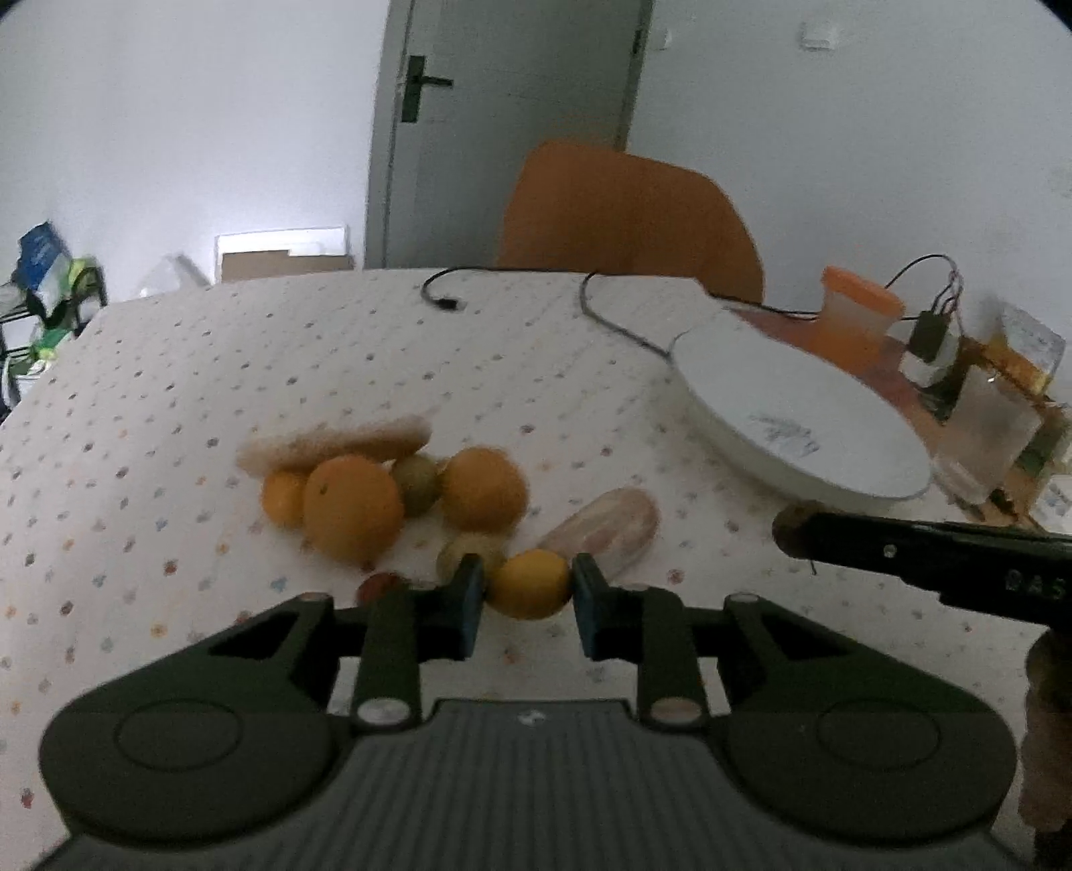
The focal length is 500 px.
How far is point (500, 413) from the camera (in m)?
0.289
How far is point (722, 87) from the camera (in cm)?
104.7
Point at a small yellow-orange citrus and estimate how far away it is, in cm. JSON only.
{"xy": [530, 583], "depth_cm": 13.8}
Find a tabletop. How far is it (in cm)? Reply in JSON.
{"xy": [201, 376], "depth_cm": 27.6}
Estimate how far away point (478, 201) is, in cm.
153.0
